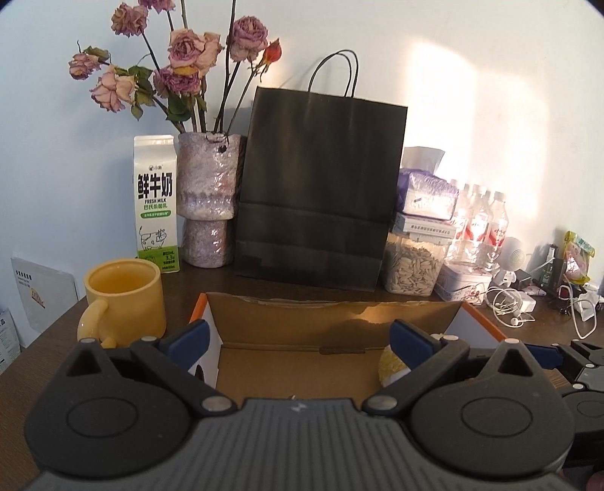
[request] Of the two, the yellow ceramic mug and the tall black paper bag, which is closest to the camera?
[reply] The yellow ceramic mug.
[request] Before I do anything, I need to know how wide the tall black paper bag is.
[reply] 255 millimetres.
